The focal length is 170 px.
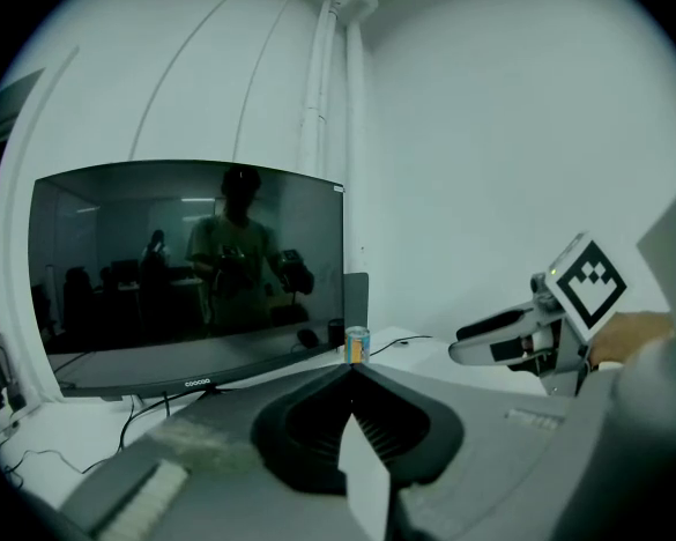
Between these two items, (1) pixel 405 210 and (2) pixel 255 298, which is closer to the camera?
(2) pixel 255 298

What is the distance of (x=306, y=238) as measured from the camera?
0.320 meters

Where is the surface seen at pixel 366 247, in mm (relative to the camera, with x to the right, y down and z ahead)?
(103, -81, 614)

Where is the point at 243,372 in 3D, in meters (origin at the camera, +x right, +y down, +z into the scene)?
(-0.170, 0.181, 0.263)

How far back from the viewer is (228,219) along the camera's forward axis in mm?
241

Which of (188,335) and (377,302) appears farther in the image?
(377,302)

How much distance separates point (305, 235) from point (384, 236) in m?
0.532

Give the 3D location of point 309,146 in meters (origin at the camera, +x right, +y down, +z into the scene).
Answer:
(-0.088, -0.371, 0.457)

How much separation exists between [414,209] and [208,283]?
2.349 ft

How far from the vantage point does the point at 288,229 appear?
298mm

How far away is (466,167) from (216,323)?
82.2cm

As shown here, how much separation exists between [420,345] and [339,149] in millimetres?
797

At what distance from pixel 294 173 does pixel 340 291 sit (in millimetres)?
253

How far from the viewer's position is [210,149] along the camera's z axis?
0.373 metres

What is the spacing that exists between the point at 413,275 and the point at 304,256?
0.520 metres

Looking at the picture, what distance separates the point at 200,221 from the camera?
218 millimetres

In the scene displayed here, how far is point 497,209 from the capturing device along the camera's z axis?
42.2cm

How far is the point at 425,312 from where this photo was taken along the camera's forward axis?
2.100ft

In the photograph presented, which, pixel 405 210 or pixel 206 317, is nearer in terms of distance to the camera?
pixel 206 317

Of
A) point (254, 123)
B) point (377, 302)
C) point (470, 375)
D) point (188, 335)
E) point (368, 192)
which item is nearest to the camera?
point (188, 335)

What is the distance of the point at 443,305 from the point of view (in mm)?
585

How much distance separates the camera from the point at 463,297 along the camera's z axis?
0.524 m

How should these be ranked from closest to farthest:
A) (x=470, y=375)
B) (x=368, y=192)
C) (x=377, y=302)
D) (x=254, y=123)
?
(x=470, y=375) → (x=254, y=123) → (x=368, y=192) → (x=377, y=302)
